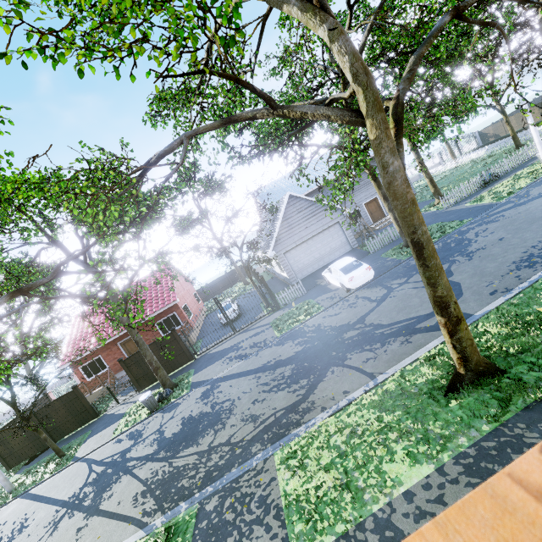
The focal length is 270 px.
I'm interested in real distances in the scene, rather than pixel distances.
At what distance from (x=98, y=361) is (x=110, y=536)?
17843 mm

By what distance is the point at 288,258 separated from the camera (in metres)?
20.5

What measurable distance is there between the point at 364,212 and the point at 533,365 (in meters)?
22.1

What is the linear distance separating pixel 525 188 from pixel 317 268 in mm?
13235

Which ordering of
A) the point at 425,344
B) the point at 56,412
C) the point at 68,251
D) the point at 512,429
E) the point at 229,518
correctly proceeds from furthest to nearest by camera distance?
the point at 56,412, the point at 68,251, the point at 425,344, the point at 229,518, the point at 512,429

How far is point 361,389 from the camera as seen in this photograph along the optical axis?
7.89 m

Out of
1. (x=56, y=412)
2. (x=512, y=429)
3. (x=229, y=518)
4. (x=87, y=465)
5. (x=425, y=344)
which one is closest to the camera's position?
(x=512, y=429)

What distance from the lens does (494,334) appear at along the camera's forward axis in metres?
7.06

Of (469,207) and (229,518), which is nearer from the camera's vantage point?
(229,518)

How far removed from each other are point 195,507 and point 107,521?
360 cm

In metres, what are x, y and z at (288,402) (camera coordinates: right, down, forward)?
(0.58, 4.38, 9.02)

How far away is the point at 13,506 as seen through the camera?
12.5 metres

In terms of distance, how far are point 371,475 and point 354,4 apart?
15.6m

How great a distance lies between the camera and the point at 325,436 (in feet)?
22.8

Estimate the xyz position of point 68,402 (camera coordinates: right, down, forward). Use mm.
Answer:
(-12875, 8360, 17203)

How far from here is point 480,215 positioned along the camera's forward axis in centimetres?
1560

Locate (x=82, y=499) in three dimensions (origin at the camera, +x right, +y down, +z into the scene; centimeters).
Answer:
(-704, 853, 1012)

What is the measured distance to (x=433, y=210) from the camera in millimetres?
21266

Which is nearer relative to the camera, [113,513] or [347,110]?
[347,110]

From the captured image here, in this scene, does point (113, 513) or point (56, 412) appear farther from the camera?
point (56, 412)

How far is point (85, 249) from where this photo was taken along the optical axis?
8.35 m

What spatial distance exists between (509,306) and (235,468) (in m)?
8.94

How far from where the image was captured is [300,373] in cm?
1023
